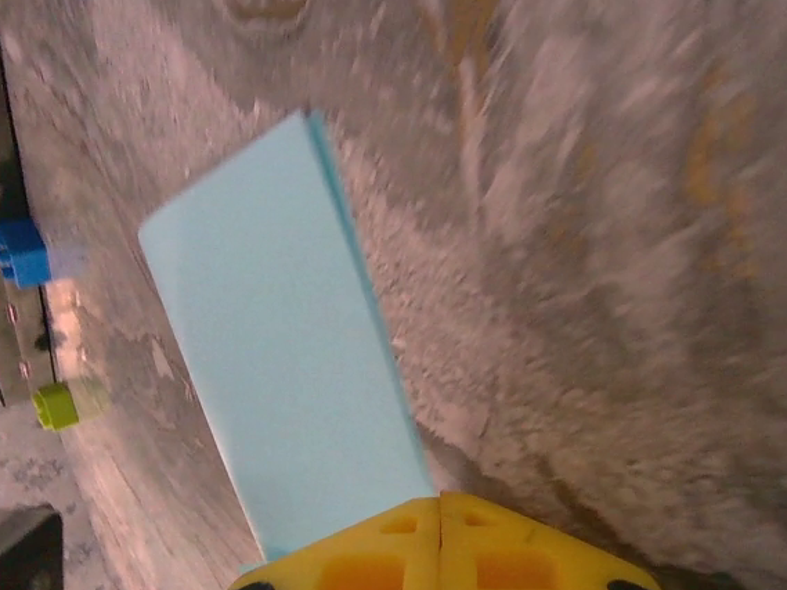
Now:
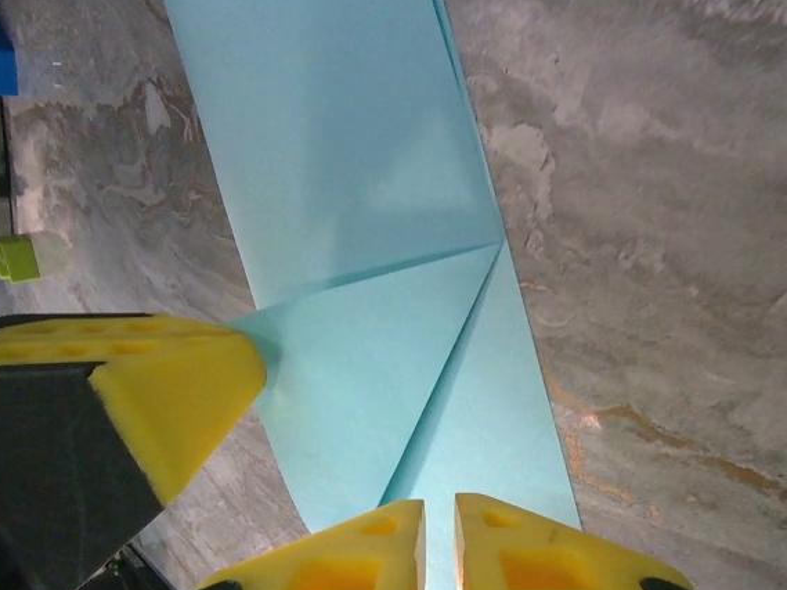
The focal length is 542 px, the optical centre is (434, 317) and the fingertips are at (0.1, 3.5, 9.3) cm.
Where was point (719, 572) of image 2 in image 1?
out of view
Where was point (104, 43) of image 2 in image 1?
[115, 287]
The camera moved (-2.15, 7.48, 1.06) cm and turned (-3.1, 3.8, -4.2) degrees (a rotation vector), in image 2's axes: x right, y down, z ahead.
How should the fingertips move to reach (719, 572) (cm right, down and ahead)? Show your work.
In image 1: out of view, so can't triangulate
Estimated depth ~ 9.1 cm
Right of the camera = (x - centre x) * depth / focal length = (719 - 434) * 9.1 / 542 = 4.8 cm
Down from the camera = (y - centre y) * depth / focal length = (572 - 317) * 9.1 / 542 = 4.3 cm
From the fingertips = (right, down, depth) - fingertips = (4.8, 4.3, 9.1) - (0.1, 3.5, 9.3) = (4.7, 0.8, -0.2) cm
Between the fingers? maybe
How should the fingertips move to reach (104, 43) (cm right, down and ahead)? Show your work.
In image 1: (115, 287)
Lens distortion: small
Corrected for the turn = (115, 287) rotated by (3.1, -3.8, 4.2) degrees = (67, 230)
Disparity in y = 230 - 43 = 187 px
Pixels from centre = 230 - 317 = -87 px
Depth = (focal length * move down - pixels from centre * move ahead) / disparity = (542 * 7.48 - (-87) * 1.06) / 187 = (4054.16 - (-92.22)) / 187 = 4146.38 / 187 = 22.2 cm
Right of the camera ~ -13.8 cm
Down from the camera ~ -11.4 cm
From the fingertips = (right, down, depth) - fingertips = (-13.8, -11.4, 22.2) - (0.1, 3.5, 9.3) = (-13.9, -14.9, 12.9) cm
Between the fingers? no
